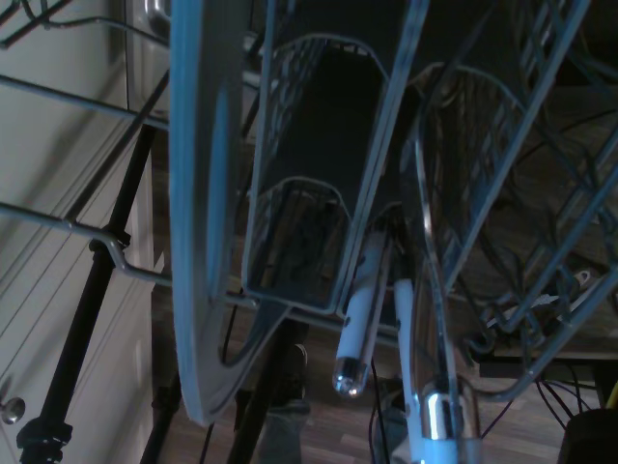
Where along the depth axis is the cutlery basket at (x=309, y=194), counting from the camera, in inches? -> I'd estimate 11.8 in.
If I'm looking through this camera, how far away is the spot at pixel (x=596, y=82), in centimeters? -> I'd say 95.3 cm.
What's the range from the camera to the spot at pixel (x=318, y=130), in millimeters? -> It's roughly 254 mm from the lens.
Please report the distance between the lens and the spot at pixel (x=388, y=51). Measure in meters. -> About 0.185 m.
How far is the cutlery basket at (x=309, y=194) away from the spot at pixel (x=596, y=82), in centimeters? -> That's roughly 83.1 cm.
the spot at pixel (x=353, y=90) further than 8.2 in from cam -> Yes
